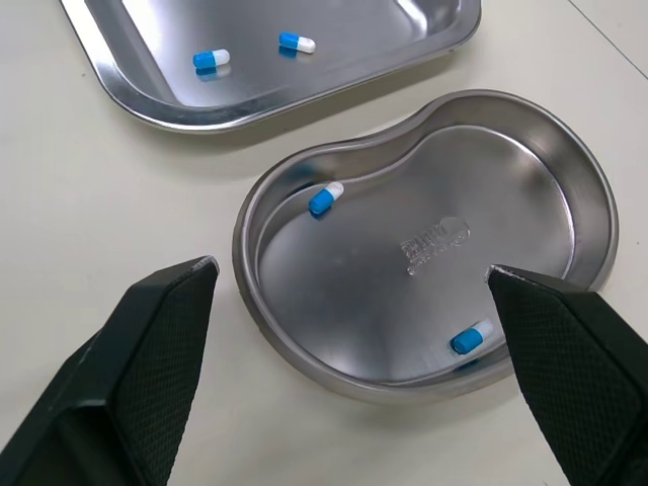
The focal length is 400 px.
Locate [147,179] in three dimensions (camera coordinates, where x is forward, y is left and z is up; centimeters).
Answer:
(17.8, 8.1, 3.0)

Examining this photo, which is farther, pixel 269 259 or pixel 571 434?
pixel 269 259

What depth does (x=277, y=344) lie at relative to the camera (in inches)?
5.26

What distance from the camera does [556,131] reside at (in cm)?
19.4

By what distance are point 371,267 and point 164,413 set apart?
0.118 meters

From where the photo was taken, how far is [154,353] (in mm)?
65

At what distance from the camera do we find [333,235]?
0.177m

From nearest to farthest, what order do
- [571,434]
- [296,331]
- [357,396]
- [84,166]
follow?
[571,434] < [357,396] < [296,331] < [84,166]

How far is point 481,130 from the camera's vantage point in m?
0.206

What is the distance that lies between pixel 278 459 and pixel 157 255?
9.3cm

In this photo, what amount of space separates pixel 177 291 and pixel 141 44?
0.625ft

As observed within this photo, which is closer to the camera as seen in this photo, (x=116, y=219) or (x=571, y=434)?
(x=571, y=434)

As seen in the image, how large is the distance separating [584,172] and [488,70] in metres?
0.085

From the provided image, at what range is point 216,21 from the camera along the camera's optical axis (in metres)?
0.221

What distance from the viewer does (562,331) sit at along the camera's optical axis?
7.2 centimetres

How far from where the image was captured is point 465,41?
0.669 ft

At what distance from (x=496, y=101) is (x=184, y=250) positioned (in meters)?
0.165

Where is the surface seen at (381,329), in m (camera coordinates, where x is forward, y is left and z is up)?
(0.165, -0.023, -0.035)

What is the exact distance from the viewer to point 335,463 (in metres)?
0.138

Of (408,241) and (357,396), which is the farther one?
(408,241)

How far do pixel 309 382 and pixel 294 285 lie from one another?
39 millimetres

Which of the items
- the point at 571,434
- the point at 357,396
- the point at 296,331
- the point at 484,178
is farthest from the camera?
the point at 484,178

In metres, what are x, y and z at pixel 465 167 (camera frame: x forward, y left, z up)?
(0.201, -0.071, 0.040)
